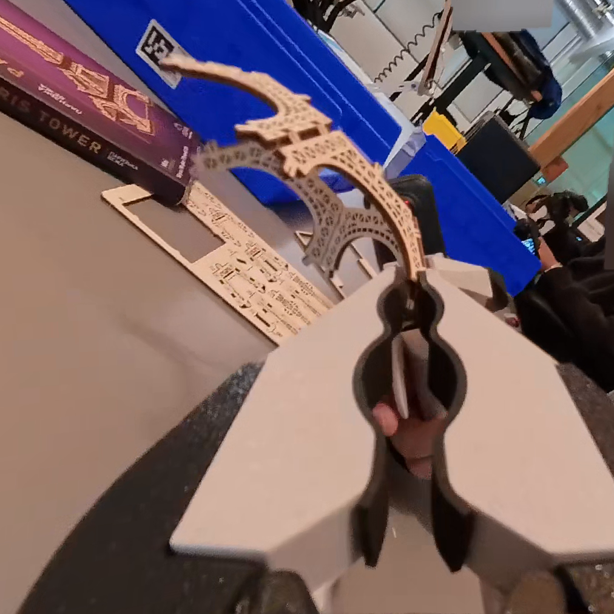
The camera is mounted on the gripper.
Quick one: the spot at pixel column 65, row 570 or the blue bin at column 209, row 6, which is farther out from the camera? the blue bin at column 209, row 6
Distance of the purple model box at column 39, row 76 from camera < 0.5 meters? yes
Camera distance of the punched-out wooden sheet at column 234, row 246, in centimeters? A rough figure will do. around 35 centimeters
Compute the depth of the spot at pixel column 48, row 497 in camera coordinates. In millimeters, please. around 174 millimeters
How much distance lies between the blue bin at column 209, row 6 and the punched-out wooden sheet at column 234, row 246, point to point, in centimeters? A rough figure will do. around 18 centimeters
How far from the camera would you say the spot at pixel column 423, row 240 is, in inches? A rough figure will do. around 12 inches
